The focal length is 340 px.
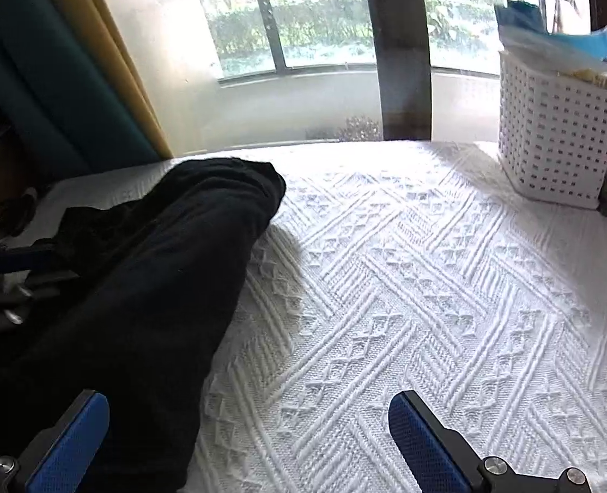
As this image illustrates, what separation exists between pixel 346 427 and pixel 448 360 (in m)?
0.07

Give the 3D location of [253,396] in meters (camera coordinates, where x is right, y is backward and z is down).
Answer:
(-0.025, -0.163, 0.079)

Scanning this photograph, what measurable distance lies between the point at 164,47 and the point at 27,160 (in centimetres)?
27.1

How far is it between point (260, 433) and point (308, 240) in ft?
0.47

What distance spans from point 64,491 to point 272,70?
0.45 m

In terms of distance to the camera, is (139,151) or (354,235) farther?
(139,151)

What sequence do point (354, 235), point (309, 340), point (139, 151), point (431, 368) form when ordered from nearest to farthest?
1. point (431, 368)
2. point (309, 340)
3. point (354, 235)
4. point (139, 151)

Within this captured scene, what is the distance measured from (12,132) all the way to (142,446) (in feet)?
1.63

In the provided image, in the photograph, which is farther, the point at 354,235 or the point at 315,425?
the point at 354,235

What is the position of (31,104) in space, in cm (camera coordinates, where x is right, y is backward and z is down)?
(-33.6, -30.3, -20.7)

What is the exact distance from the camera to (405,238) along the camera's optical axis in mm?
234

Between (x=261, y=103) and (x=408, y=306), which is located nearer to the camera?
(x=408, y=306)

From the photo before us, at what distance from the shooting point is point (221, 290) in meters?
0.17

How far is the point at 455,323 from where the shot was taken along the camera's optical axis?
17.9 cm

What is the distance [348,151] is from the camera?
0.33 metres

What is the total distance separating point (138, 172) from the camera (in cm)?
36.4

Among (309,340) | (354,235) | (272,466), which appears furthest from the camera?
(354,235)

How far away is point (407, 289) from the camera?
0.20m

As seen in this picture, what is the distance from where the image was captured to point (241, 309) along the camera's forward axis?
20.9 centimetres

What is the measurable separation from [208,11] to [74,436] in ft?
1.44

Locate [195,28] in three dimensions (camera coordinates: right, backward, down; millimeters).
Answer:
(-119, -344, -283)

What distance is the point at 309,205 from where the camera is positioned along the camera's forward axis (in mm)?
279

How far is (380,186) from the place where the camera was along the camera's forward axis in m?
0.28
